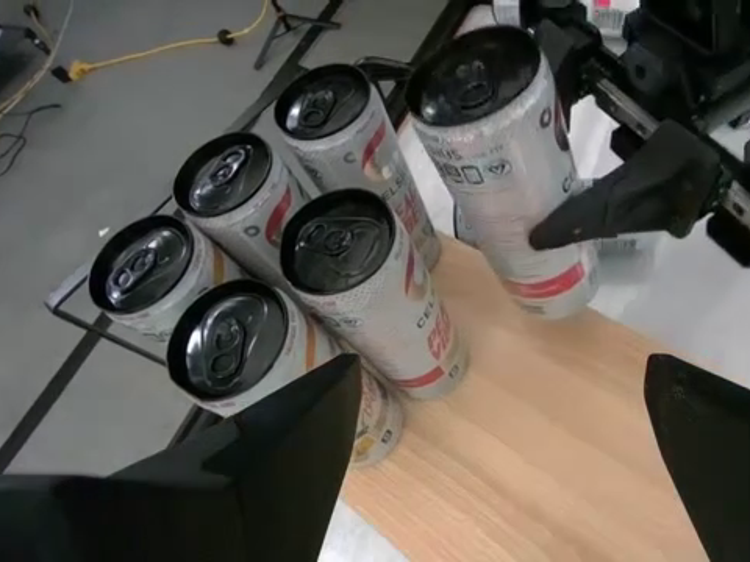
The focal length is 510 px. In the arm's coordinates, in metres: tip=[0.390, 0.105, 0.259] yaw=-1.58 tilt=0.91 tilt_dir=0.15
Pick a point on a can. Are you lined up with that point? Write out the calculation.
Can: pixel (352, 266)
Going straight down, the gripper lands at: (545, 507)
Error right in the image ≈ -0.066 m
Error up in the image ≈ 0.075 m
Image right, in the arm's axes = (cos(yaw), sin(yaw)) = (cos(-1.58), sin(-1.58)) = (-0.009, -1.000)
Image up, in the arm's axes = (-sin(yaw), cos(yaw)) = (1.000, -0.009)
Move = error right * image right + error up * image up = -0.066 * (-0.009, -1.000) + 0.075 * (1.000, -0.009) = (0.076, 0.065) m
Target = tip + move = (0.390, 0.105) + (0.076, 0.065) = (0.466, 0.170) m
Length of the move = sqrt(0.076^2 + 0.065^2) = 0.100 m
Lined up (within 0.02 m)? 0.100 >= 0.02, so no
